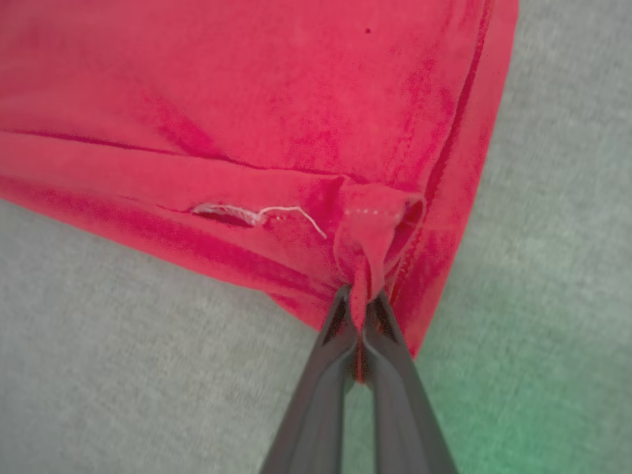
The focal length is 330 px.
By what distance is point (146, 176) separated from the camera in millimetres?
116

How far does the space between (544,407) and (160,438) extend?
12.6cm

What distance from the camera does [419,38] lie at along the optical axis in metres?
0.10

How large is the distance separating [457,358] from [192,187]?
0.10m

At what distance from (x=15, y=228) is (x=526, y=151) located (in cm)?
20.1

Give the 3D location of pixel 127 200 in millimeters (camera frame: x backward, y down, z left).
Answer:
(-120, -13, 65)

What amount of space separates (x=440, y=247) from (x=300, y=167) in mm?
51

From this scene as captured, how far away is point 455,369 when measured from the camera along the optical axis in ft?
0.31

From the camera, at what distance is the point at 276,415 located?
10.7cm

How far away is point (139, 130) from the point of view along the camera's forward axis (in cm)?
12.3

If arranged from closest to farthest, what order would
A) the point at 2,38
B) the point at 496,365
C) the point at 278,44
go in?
the point at 496,365
the point at 278,44
the point at 2,38

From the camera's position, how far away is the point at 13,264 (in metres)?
0.14

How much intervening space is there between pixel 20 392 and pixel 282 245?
0.13 metres

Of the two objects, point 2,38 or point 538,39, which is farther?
point 2,38

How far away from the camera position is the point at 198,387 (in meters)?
0.12

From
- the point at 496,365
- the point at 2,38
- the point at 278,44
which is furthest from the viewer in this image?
the point at 2,38

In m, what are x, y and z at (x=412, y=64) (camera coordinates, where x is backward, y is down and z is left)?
(-0.102, -0.056, -0.031)

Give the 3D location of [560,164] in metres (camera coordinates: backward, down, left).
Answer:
(-0.094, -0.023, -0.077)

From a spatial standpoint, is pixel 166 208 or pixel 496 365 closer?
pixel 496 365

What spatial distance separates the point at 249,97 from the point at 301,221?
0.162 ft

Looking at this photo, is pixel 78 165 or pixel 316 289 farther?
pixel 78 165

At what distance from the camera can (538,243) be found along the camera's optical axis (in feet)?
0.30

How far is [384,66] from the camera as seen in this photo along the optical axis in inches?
4.11
